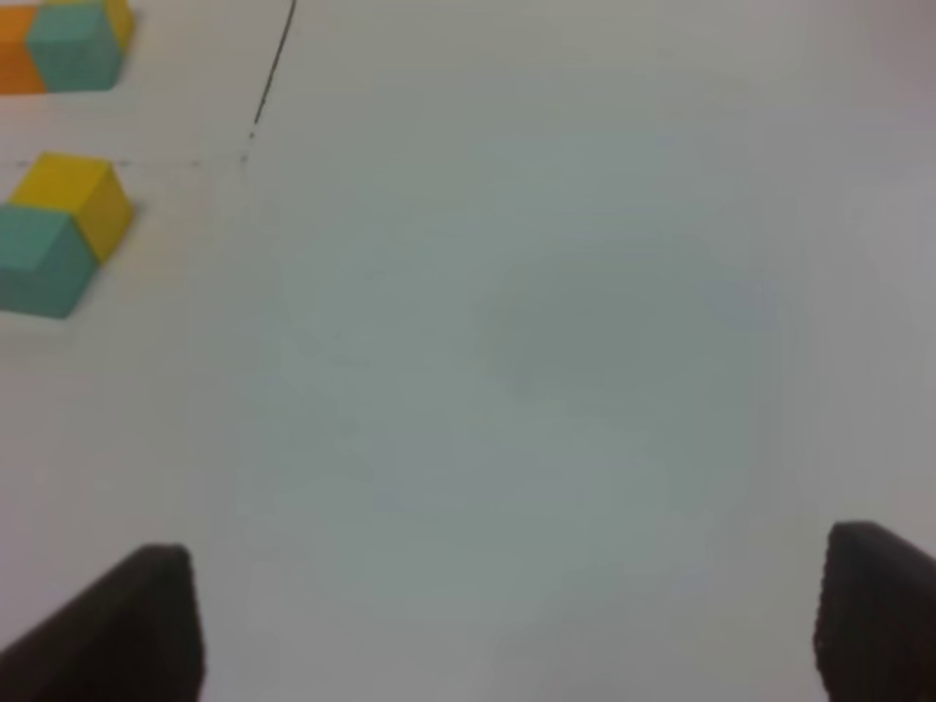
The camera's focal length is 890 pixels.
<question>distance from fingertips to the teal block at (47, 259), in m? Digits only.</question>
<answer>0.367</answer>
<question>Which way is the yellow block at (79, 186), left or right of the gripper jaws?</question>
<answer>left</answer>
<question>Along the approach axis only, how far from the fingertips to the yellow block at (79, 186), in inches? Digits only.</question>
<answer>13.7</answer>
